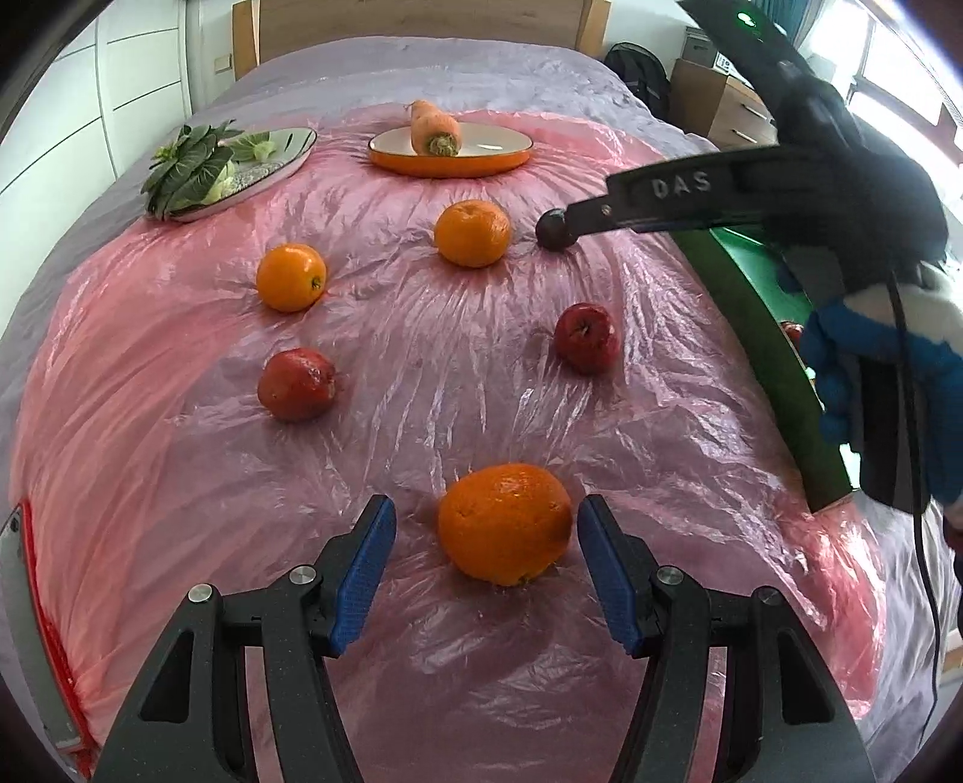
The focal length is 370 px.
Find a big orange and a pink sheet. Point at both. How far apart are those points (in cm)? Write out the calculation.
Big orange: pixel (506, 517), depth ≈ 10.7 cm
Pink sheet: pixel (446, 670), depth ≈ 9.5 cm
Gap across the image ≈ 5.3 cm
Depth gap = 10.7 - 9.5 = 1.2 cm
Total distance = √(gap across the image² + depth gap²) = √(5.3² + 1.2²) = 5.4 cm
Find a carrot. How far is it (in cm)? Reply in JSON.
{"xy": [436, 131], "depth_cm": 26.4}
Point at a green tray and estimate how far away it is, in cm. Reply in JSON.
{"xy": [737, 267], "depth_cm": 19.3}
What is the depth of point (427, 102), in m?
0.34
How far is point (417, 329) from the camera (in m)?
0.17
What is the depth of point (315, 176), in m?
0.26
